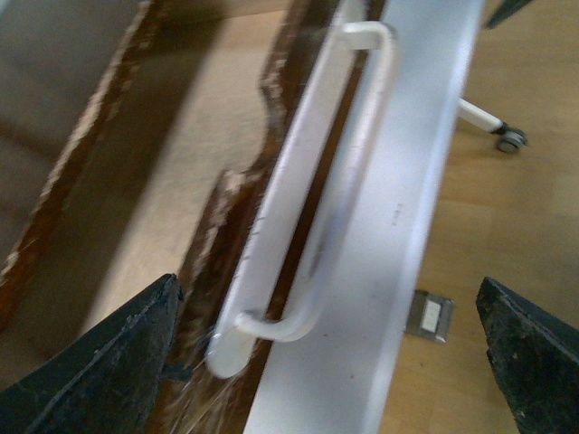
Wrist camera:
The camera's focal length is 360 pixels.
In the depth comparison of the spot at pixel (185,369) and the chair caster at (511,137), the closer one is the spot at pixel (185,369).
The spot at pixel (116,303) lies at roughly 24.3 cm from the camera.
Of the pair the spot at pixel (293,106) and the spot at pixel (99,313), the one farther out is the spot at pixel (99,313).
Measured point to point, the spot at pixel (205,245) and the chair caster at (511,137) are 103.4 cm apart.
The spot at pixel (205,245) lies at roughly 13.8 cm from the camera.
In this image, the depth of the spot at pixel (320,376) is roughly 30.1 cm.
